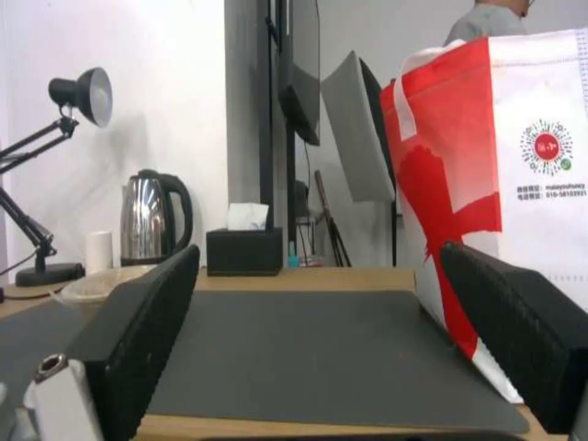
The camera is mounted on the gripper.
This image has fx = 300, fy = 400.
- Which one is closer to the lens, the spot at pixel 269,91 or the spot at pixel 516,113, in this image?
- the spot at pixel 516,113
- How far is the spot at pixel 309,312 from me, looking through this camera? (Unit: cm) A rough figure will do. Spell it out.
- fifty-seven centimetres
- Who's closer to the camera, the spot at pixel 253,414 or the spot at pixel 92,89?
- the spot at pixel 253,414
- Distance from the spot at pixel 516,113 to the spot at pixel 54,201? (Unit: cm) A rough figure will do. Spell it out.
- one hundred thirty-five centimetres
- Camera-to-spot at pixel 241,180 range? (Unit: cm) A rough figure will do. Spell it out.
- one hundred nine centimetres
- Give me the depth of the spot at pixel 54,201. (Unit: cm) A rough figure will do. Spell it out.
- one hundred eight centimetres
